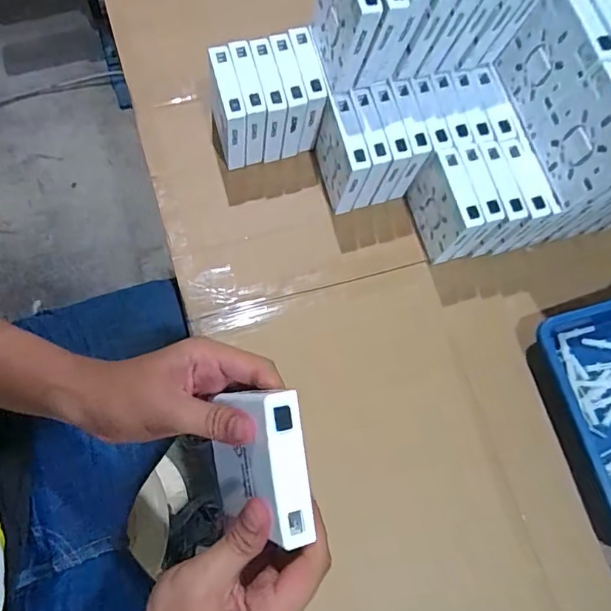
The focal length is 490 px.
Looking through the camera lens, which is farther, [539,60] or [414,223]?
[414,223]

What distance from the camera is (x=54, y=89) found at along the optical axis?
1428 millimetres

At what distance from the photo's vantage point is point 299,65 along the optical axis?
1.731ft

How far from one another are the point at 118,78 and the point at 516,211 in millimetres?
1341

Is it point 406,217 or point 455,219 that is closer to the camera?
point 455,219

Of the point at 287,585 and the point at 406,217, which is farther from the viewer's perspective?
the point at 406,217

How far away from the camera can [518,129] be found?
0.537 meters

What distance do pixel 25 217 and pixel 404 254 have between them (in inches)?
46.91

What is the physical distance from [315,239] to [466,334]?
195 mm

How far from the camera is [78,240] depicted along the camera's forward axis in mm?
1331

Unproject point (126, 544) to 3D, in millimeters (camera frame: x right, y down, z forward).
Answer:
(-175, 233, 432)

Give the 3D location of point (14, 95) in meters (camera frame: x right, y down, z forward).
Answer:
(-0.868, -0.617, 1.417)

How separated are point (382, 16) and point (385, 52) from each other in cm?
4.1

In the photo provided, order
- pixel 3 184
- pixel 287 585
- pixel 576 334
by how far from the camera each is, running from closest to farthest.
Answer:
pixel 287 585 < pixel 576 334 < pixel 3 184

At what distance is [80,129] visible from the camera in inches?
56.24

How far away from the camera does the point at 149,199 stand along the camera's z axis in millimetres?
1376

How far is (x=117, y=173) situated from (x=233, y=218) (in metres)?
0.994

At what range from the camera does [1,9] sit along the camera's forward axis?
148.2 cm

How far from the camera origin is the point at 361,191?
0.543 meters

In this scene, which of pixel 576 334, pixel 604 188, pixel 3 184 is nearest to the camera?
pixel 604 188

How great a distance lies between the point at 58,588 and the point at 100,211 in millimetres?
1189

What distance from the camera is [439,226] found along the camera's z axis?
0.543 m

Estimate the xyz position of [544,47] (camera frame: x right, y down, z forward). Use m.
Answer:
(0.211, -0.229, 0.501)
